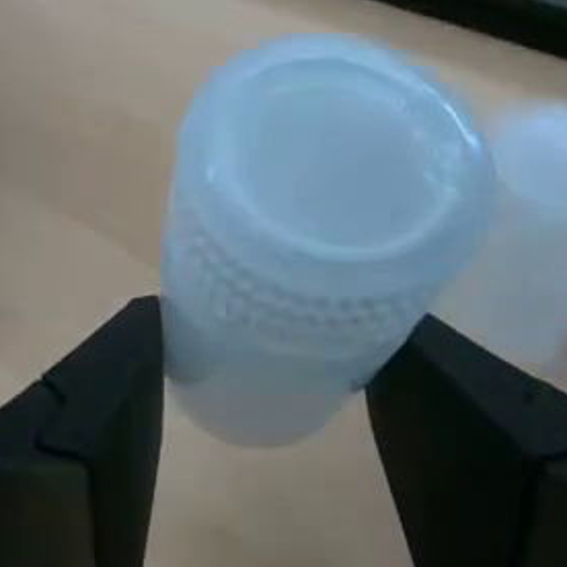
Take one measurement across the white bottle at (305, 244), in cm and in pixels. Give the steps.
Physical size ≈ 3.3 cm
Edges: (177, 144), (412, 327)
Apparent size = sqrt((412 - 177)^2 + (327 - 144)^2) = 298 px
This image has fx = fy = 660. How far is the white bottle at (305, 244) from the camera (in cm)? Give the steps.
Distance from the camera = focal length * physical size / apparent size = 660 * 3.3 / 298 = 7.3 cm
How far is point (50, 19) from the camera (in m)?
0.296
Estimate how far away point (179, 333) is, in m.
0.090
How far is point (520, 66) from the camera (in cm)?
25.0
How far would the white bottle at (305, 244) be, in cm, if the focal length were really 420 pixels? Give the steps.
Distance from the camera = focal length * physical size / apparent size = 420 * 3.3 / 298 = 4.7 cm
